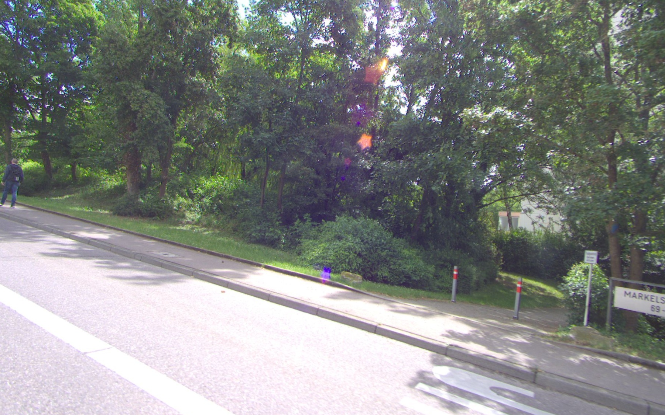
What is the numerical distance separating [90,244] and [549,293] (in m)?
20.8

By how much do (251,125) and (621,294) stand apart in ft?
46.5

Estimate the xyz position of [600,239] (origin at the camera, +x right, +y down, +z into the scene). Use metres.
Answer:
(15.89, 1.85, 21.65)

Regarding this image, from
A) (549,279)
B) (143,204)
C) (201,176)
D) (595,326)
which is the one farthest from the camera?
(549,279)

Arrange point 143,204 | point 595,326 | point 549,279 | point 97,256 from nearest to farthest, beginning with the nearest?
point 595,326 < point 97,256 < point 143,204 < point 549,279

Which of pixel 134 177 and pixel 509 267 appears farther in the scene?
pixel 509 267

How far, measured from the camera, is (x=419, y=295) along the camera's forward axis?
8.95 meters

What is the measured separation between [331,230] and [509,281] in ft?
44.4

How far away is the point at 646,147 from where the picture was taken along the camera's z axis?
5.70 meters

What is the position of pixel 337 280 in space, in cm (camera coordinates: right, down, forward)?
(11, 158, 814)

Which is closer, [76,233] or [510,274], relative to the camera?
[76,233]

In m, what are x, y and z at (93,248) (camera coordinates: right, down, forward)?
(-5.84, 0.97, 8.84)

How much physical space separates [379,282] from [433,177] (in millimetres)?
4293

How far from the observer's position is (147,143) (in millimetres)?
15414

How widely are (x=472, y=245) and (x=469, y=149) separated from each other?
4.59m

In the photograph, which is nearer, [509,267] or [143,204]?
[143,204]

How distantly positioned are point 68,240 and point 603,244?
27.5 metres

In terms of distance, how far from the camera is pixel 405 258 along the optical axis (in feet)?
37.1

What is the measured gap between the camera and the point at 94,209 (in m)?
18.6

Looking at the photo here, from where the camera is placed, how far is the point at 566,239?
24.2 m

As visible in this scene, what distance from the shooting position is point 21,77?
20696mm

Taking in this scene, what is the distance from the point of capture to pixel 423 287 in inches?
449

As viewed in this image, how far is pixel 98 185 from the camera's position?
1001 inches
